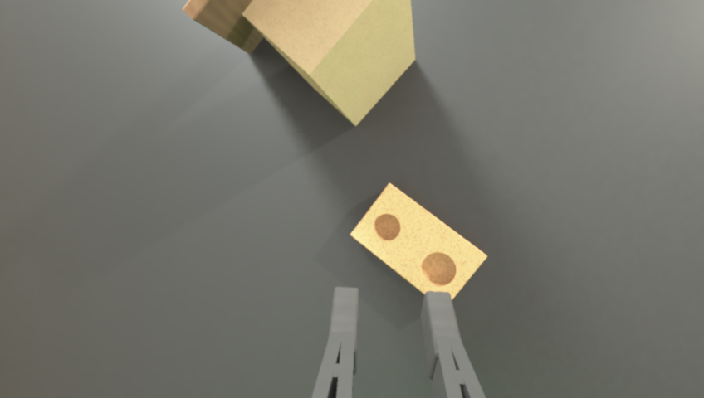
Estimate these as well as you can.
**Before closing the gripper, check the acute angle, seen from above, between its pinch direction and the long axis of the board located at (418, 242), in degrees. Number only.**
35

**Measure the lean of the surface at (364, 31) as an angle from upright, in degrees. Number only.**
0

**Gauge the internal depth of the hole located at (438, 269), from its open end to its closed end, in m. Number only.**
0.01

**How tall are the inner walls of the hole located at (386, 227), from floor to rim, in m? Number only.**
0.01

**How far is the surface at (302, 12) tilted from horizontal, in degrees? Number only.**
0

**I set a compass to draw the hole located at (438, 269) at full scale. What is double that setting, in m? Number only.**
0.02

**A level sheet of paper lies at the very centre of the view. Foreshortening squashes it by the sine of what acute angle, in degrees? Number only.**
78

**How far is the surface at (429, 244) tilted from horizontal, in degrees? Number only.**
0

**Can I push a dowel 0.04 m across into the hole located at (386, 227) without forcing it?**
Nope

